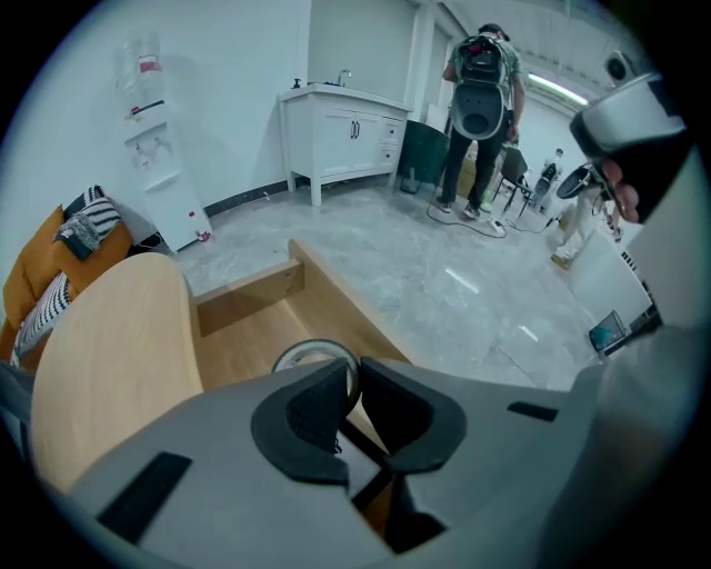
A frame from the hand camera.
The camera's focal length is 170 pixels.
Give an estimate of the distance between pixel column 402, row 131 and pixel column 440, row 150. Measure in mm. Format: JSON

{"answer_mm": 589}

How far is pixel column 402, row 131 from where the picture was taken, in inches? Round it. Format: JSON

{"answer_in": 47}

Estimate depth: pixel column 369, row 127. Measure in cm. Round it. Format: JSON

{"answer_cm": 98}

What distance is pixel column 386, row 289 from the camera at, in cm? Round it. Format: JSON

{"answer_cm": 71}

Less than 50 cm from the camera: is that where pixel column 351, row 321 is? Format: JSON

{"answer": true}

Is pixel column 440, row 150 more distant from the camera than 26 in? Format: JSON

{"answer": true}

